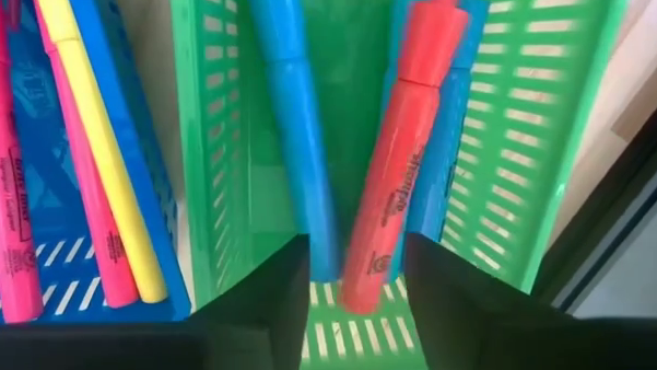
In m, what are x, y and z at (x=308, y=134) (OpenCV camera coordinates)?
(-0.007, -0.018, 0.123)

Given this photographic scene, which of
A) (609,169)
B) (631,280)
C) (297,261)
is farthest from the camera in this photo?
(631,280)

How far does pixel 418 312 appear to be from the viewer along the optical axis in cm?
9.2

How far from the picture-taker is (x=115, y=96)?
0.078 meters

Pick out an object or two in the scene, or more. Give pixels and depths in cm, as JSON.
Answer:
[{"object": "red marker", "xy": [399, 152], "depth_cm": 11.9}, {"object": "green tray", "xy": [212, 152], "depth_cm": 9.5}, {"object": "blue marker", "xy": [290, 119], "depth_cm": 12.1}]

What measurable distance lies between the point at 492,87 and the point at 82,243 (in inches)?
6.55

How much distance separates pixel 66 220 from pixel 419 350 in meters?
0.150

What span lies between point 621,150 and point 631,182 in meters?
0.017

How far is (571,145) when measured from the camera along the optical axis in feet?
0.344

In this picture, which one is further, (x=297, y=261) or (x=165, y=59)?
(x=165, y=59)

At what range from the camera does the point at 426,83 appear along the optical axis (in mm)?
114

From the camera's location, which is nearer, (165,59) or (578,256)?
(165,59)

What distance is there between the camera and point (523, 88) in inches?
4.63

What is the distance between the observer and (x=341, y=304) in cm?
15.4

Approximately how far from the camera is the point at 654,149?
17.1 cm

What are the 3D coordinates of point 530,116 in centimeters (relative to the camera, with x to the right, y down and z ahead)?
(6.6, -2.2, 11.6)

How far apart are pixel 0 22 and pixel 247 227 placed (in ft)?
0.327

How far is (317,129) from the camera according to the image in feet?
0.410
